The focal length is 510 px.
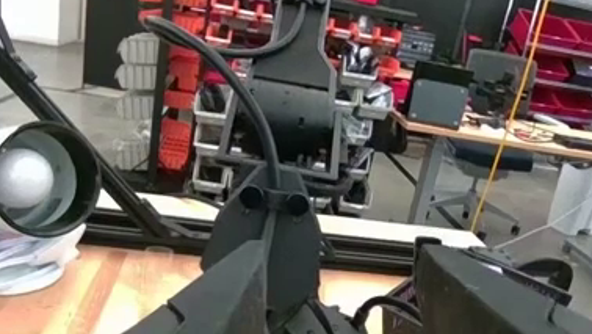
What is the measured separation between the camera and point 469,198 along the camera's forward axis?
3.245 meters

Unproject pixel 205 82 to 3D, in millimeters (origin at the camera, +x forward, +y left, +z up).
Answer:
(2391, 427, 399)

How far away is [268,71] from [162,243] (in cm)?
36.8

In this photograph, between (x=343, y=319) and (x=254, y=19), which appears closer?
(x=343, y=319)

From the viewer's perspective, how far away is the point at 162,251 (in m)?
0.647

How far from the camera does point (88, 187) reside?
529mm

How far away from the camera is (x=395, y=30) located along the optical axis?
7.410ft

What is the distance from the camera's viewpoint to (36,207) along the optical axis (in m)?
0.495

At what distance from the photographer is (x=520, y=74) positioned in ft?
8.960

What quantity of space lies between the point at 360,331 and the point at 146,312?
28.2cm

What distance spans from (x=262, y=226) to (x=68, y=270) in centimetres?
40.0

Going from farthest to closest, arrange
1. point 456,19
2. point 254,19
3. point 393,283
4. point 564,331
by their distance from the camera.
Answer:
1. point 456,19
2. point 254,19
3. point 393,283
4. point 564,331

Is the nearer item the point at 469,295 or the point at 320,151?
the point at 469,295

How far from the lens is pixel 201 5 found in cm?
241.9

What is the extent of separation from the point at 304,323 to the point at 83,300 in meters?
0.309

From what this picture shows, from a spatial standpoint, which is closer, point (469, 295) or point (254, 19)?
point (469, 295)

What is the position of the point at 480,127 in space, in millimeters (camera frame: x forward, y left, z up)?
(2326, -844, 179)

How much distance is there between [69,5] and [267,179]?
217.58 inches

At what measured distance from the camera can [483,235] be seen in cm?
303.9

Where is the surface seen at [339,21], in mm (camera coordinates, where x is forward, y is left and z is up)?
(2169, -183, 622)

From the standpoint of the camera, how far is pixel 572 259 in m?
3.077

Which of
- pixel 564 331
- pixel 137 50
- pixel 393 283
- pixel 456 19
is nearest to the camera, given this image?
pixel 564 331
